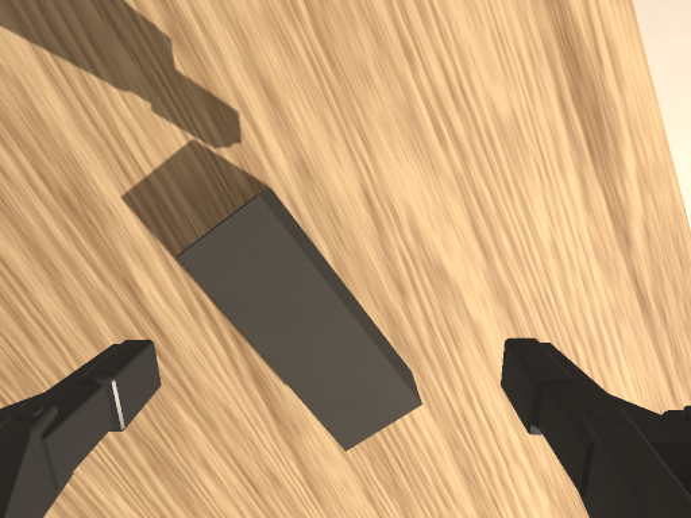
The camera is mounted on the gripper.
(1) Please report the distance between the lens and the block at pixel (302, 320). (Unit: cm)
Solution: The block at pixel (302, 320) has a depth from the camera of 15.9 cm.
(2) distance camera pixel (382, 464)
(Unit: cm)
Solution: Pixel (382, 464) appears at a camera distance of 21.2 cm.
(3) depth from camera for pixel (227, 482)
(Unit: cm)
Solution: Seen from the camera, pixel (227, 482) lies at a depth of 21.3 cm.
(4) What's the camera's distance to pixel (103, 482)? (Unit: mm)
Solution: In this image, the depth of pixel (103, 482) is roughly 212 mm.
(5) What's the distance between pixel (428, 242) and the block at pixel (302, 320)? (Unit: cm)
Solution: Going straight from pixel (428, 242) to the block at pixel (302, 320) covers 6.7 cm.
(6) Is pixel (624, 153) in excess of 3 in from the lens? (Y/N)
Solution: Y.
